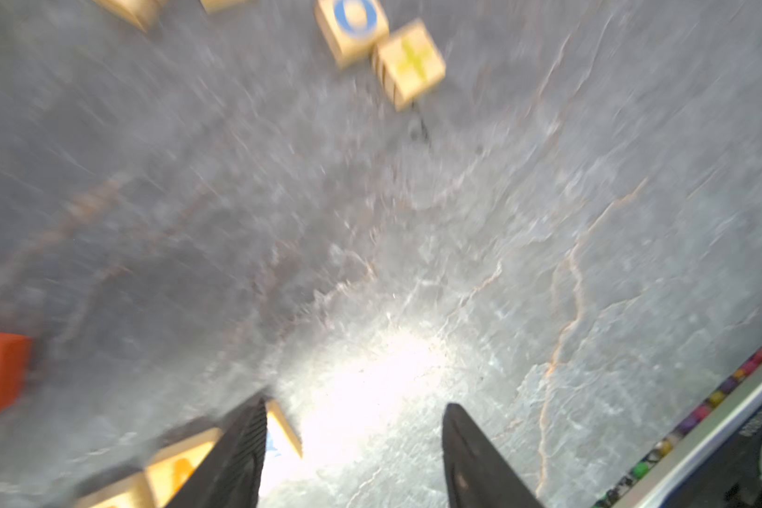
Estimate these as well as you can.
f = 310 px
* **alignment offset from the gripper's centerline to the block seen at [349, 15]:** Right by 0.3 centimetres; up by 11.5 centimetres.
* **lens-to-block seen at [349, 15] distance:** 16.4 centimetres.
